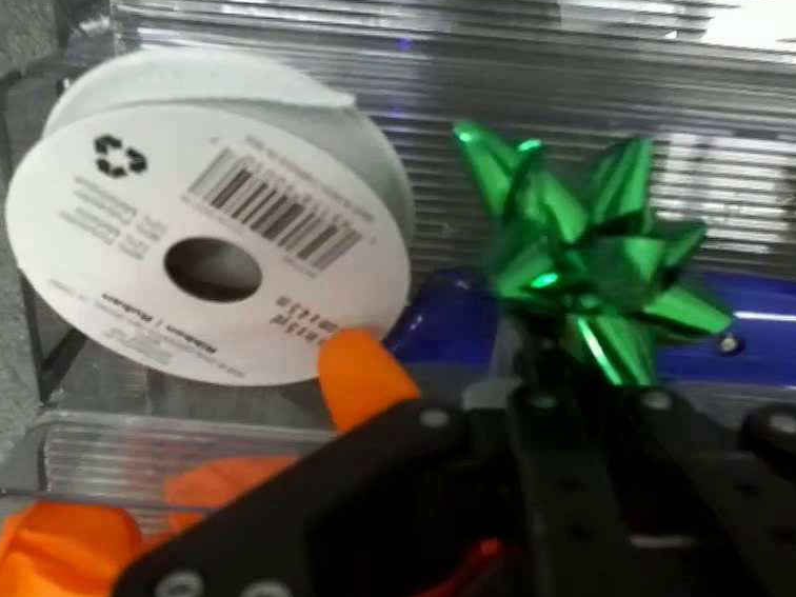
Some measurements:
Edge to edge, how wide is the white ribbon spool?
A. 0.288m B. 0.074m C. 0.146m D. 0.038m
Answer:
B
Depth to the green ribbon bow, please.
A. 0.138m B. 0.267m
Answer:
A
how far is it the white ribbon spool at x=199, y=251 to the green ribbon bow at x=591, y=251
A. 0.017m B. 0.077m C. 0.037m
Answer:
B
